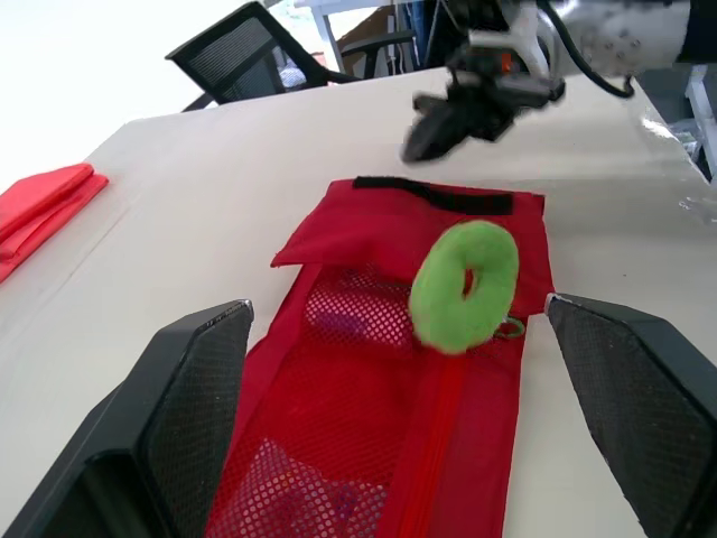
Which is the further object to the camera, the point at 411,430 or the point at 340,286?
the point at 340,286

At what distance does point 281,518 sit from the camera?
0.21 m

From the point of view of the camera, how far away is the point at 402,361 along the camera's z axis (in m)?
0.27

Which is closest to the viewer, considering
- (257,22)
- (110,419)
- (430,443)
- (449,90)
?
(110,419)

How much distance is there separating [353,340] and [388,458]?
81 mm

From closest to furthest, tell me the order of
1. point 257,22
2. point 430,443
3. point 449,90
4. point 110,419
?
point 110,419 → point 430,443 → point 449,90 → point 257,22

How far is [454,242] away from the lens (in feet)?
0.77

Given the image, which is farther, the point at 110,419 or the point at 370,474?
the point at 370,474

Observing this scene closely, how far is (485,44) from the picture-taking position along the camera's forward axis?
277 millimetres

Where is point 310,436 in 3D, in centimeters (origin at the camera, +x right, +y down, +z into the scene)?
(-2.7, 9.2, 24.4)

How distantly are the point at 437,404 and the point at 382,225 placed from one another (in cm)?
12.4

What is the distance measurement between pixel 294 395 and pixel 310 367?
2.1 cm

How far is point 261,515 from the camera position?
21.6cm

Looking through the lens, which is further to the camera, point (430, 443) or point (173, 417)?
point (430, 443)

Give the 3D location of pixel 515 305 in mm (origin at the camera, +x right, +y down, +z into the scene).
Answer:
(95, 22, 267)

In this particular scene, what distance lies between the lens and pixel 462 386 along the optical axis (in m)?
0.24

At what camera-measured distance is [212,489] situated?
0.252ft

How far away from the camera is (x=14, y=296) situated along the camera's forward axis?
1.488 ft

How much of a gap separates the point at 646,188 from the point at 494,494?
0.899ft

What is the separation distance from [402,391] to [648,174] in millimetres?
279

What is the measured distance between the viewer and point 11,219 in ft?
1.69

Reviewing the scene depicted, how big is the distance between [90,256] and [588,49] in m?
0.51

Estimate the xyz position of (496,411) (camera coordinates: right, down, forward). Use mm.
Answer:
(72, 75, 231)
